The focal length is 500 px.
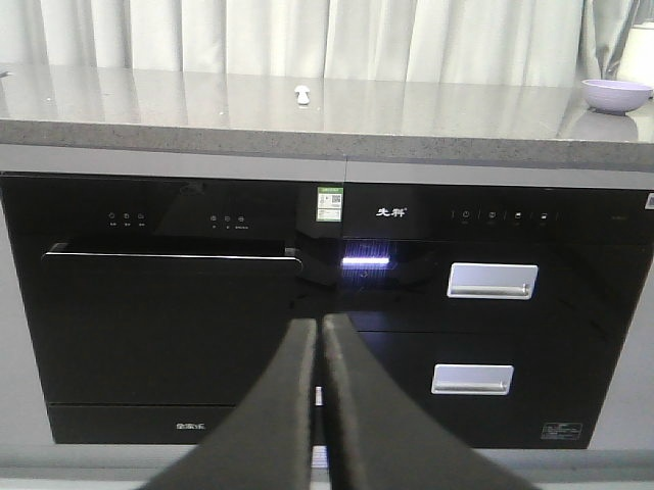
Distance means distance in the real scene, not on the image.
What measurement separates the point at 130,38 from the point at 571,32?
118.5 cm

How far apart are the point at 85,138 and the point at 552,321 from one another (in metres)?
0.918

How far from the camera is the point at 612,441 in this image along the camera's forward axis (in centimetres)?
116.1

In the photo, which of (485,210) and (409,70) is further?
(409,70)

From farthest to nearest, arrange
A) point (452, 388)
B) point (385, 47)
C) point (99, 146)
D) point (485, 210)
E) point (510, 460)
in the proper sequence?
point (385, 47) > point (510, 460) > point (452, 388) > point (485, 210) > point (99, 146)

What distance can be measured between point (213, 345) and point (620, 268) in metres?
0.791

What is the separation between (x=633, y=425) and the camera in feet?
3.741

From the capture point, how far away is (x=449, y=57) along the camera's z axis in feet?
4.641

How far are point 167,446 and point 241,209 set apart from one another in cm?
59.0

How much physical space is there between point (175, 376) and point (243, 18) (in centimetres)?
91.2

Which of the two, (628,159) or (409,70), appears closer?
(628,159)

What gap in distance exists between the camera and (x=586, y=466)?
119.9 cm

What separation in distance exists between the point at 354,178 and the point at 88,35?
976 millimetres

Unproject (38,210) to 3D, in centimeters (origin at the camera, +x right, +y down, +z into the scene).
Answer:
(-47.3, -2.6, 88.3)

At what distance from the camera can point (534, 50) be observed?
4.643 ft

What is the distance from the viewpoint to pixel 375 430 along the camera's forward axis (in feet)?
0.245

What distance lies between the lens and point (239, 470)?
0.063 metres

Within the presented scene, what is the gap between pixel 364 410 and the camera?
0.080 m

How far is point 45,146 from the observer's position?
83.7 centimetres

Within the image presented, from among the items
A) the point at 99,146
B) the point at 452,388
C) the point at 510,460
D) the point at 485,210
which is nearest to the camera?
the point at 99,146

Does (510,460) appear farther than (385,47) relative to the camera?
No

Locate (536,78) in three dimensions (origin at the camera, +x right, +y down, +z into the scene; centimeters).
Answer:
(61.9, -41.4, 144.2)

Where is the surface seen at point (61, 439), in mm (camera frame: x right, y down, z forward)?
(-540, 456, 1104)
